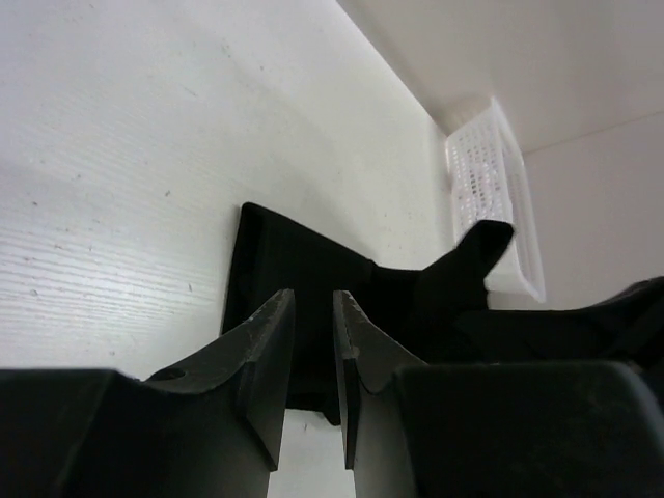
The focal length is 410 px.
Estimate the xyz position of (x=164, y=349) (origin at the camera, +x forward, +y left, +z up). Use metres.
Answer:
(0.248, 0.099, -0.058)

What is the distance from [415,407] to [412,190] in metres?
0.594

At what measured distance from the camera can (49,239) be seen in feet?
0.686

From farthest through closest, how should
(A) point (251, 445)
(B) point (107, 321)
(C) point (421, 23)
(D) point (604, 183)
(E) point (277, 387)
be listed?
(D) point (604, 183) > (C) point (421, 23) > (B) point (107, 321) > (E) point (277, 387) > (A) point (251, 445)

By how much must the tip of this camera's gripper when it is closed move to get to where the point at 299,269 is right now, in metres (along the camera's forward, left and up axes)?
(0.203, 0.017, 0.004)

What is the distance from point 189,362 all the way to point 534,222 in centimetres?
91.7

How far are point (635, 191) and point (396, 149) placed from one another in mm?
512

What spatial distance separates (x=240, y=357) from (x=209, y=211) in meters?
0.227

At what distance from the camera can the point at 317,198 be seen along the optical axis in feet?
1.339

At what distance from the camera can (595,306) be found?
247mm

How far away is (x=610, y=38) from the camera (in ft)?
1.971

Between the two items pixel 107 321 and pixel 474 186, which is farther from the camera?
pixel 474 186

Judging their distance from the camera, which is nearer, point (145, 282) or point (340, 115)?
point (145, 282)

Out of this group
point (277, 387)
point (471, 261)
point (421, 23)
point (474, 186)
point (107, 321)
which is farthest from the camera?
point (474, 186)

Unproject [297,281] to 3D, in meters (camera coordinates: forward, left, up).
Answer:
(0.348, 0.023, -0.023)

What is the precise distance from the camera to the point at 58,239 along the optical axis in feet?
0.697

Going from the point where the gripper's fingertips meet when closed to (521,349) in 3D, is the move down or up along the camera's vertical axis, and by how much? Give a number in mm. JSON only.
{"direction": "down", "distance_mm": 45}

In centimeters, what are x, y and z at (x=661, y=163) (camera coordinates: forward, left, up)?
(74.2, -62.5, 16.9)

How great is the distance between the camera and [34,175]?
0.685 ft

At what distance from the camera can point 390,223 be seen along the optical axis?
1.742ft

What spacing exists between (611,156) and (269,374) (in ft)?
3.072

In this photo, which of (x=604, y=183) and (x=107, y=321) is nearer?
(x=107, y=321)

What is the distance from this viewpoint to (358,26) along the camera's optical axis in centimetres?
56.7

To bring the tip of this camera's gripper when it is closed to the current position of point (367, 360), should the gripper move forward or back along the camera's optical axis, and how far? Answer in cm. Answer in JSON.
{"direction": "back", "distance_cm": 6.8}

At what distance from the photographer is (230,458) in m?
0.069

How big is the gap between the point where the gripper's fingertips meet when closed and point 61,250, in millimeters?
150

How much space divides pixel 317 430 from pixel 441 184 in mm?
514
